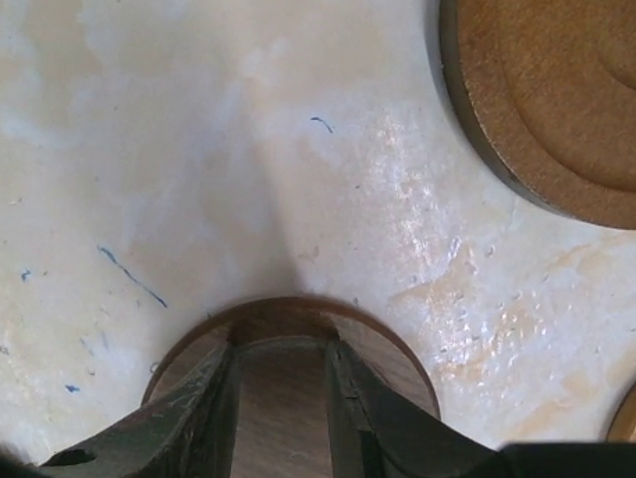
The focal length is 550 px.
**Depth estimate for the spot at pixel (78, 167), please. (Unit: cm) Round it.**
14 cm

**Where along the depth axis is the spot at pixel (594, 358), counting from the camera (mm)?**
167 mm

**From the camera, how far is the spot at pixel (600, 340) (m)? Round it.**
0.17 m

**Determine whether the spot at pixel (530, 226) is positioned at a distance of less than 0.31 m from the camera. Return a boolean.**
true

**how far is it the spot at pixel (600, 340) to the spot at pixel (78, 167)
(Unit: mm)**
158 mm

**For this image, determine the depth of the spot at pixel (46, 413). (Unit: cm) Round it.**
15 cm

